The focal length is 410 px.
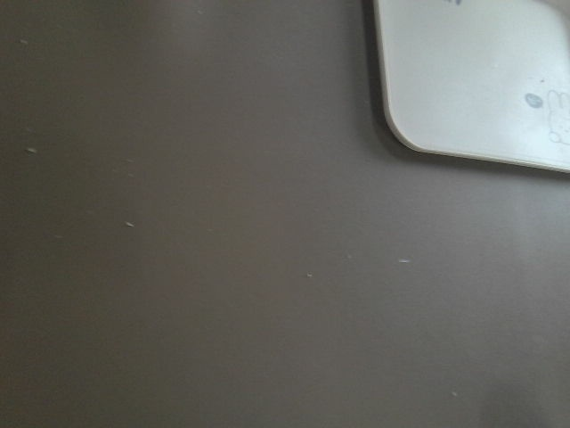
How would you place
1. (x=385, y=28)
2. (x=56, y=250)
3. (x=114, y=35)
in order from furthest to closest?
1. (x=385, y=28)
2. (x=114, y=35)
3. (x=56, y=250)

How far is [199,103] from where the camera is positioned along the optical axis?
296 mm

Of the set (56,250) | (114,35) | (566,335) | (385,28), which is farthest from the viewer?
(566,335)

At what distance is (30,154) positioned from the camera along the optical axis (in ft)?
0.816

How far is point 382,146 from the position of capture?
0.353 metres

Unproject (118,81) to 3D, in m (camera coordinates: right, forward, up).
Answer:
(-0.112, 0.276, 0.090)

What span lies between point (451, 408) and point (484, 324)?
7.9 cm

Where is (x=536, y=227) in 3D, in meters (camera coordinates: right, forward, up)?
(0.249, 0.410, -0.011)

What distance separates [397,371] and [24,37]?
34.7 centimetres

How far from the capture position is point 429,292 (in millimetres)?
347

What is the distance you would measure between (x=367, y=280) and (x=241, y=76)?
184mm

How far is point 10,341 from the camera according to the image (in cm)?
22.9

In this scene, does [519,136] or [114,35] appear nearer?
[114,35]

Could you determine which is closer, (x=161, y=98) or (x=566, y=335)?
(x=161, y=98)

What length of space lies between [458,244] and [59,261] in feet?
1.024

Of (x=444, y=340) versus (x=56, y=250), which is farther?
(x=444, y=340)

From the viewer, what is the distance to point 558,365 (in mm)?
390

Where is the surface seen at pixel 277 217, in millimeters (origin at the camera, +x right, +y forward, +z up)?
(-6, 304, 0)

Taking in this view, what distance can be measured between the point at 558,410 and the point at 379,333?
0.208m

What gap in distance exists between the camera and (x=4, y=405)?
223 mm

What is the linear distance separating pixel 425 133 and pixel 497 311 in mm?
173

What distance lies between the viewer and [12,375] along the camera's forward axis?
0.227 m

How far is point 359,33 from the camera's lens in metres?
0.364
